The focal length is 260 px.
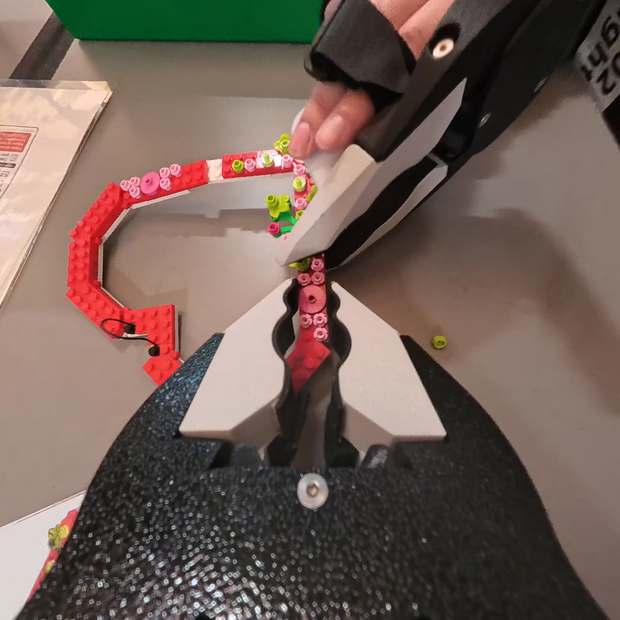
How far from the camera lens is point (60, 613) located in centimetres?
3.7

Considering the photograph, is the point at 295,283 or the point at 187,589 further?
the point at 295,283

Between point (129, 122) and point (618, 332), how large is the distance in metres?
0.401

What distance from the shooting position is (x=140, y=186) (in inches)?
6.87

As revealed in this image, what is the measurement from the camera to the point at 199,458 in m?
0.058

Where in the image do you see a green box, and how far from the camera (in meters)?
(188, 20), 0.252 meters

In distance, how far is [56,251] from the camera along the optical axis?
0.634ft

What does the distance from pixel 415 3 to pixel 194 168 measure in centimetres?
14.0

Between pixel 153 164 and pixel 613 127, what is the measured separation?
285 millimetres

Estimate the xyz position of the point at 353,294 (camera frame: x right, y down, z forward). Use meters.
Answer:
(0.029, -0.010, 0.172)

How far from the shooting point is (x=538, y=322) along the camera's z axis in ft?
0.525

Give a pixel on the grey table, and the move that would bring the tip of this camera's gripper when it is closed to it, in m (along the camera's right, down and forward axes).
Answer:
[470, 302], offset (0.102, 0.010, 0.014)

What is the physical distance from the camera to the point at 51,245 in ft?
0.641

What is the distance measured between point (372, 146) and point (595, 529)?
0.206 metres

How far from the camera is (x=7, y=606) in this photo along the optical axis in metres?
0.126

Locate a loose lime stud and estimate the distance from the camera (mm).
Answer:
[439,342], 156 mm

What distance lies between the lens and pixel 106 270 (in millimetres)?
186

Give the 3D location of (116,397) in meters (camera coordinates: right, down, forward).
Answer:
(-0.117, 0.053, 0.157)

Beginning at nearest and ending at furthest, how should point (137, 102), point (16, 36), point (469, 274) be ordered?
point (469, 274)
point (137, 102)
point (16, 36)

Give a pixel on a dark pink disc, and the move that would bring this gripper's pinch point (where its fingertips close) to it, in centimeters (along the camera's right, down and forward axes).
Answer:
(311, 299), offset (0.1, 0.9, -0.7)

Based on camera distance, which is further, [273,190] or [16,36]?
[16,36]

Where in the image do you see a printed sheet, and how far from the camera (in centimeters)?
(20,553), 13.3 centimeters

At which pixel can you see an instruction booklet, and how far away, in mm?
(40,168), 219 mm
